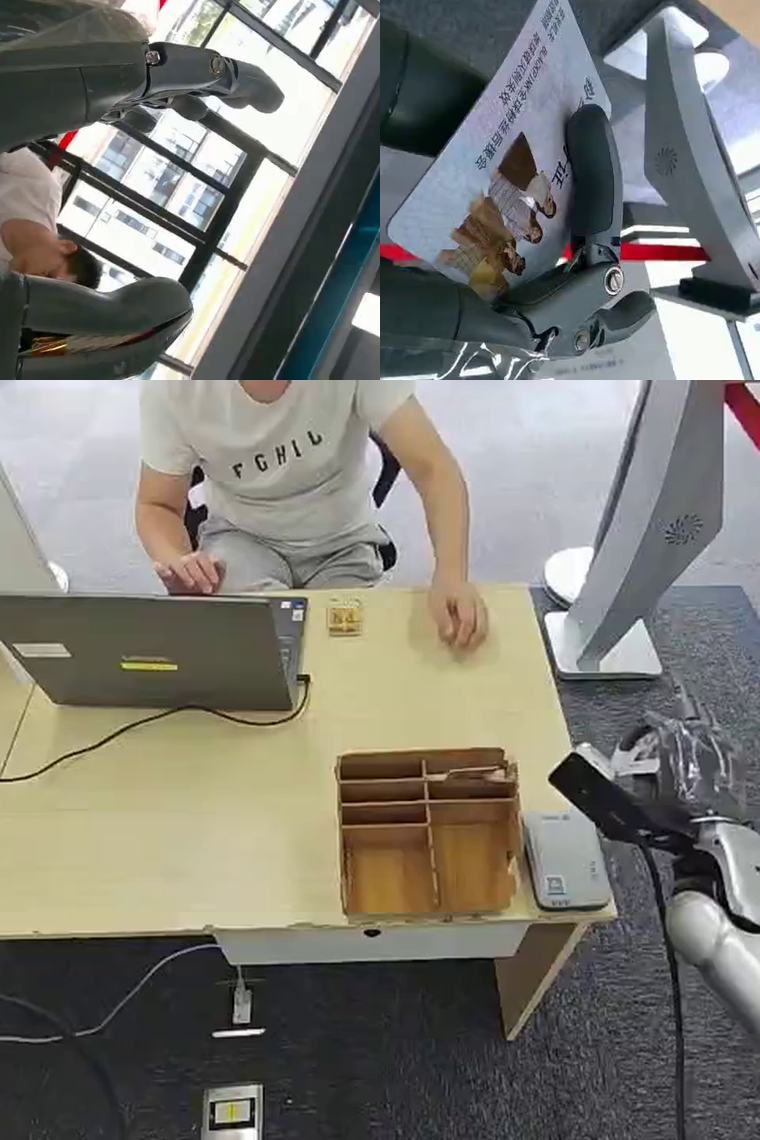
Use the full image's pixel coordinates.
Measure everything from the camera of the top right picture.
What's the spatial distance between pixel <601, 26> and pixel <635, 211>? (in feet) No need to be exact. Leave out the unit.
7
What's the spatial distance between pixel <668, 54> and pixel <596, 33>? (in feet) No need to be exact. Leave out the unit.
1
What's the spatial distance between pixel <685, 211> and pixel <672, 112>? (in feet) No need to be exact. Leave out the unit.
1
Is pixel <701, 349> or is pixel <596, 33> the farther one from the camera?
pixel <701, 349>
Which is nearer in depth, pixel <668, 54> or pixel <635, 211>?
pixel <668, 54>
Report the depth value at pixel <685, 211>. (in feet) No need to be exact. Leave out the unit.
4
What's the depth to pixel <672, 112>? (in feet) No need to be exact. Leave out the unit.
4
